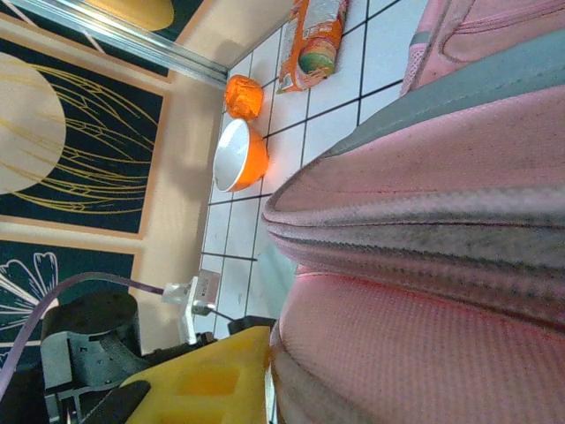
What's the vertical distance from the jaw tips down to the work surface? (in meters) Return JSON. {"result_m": 0.215}
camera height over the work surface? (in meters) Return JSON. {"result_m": 0.274}
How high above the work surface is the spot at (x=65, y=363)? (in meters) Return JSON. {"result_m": 0.244}
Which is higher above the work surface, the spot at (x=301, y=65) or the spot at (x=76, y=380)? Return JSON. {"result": "spot at (x=76, y=380)"}
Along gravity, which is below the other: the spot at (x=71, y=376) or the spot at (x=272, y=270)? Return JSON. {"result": "spot at (x=272, y=270)"}
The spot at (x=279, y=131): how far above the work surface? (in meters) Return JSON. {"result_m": 0.000}
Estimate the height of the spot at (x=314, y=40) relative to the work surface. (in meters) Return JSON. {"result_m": 0.030}
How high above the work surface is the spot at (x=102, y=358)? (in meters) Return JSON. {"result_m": 0.221}
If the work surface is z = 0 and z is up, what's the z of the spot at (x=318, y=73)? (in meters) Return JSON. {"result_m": 0.020}
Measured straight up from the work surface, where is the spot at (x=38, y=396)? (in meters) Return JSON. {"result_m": 0.254}
